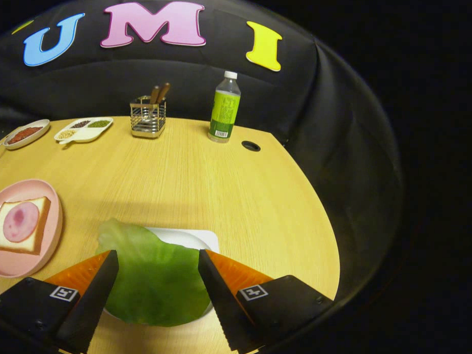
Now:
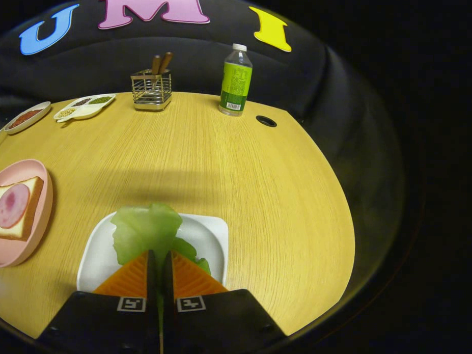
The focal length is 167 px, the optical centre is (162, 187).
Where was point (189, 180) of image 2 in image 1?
[182, 203]
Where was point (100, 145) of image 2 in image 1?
[102, 170]
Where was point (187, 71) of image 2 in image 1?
[180, 96]
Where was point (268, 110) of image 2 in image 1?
[253, 134]
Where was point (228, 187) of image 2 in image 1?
[216, 208]
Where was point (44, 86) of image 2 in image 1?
[43, 101]
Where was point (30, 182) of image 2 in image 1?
[38, 201]
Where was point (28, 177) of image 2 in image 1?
[36, 196]
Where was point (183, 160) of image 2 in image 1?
[177, 186]
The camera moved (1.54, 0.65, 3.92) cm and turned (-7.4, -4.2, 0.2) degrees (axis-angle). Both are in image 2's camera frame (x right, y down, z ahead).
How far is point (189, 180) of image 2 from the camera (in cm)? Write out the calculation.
In image 1: (182, 203)
Lens distortion: small
With the camera's turn undone = (182, 203) rotated by (7.4, 4.2, -0.2) degrees = (194, 181)
Shift in x = 194 - 189 = 5 px, too small to triangulate
Depth: about 22.2 cm
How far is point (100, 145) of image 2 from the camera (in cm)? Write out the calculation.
In image 1: (102, 170)
Lens distortion: too large to triangulate
Depth: about 28.7 cm
